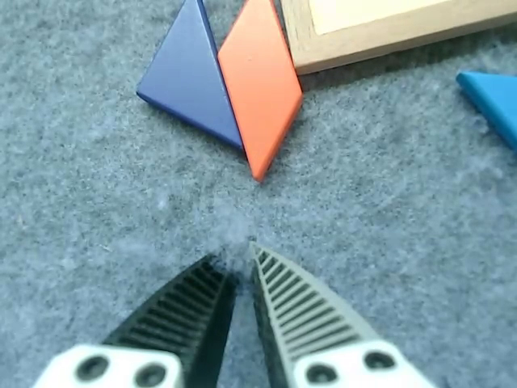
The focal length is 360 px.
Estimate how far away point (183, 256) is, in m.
0.142
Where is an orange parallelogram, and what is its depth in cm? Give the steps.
Pixel: (262, 85)
Edges: (230, 97), (297, 77)
Apparent size = √((297 - 230)² + (97 - 77)²) = 70 px
Actual size ≈ 2.5 cm
Distance from the camera = focal length × actual size / apparent size = 360 × 2.5 / 70 = 12.9 cm
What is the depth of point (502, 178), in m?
0.126
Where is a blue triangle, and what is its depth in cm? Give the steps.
Pixel: (182, 82)
Edges: (138, 95), (221, 72)
Apparent size = √((221 - 138)² + (95 - 72)²) = 86 px
Actual size ≈ 3.3 cm
Distance from the camera = focal length × actual size / apparent size = 360 × 3.3 / 86 = 13.8 cm
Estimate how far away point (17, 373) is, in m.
0.149
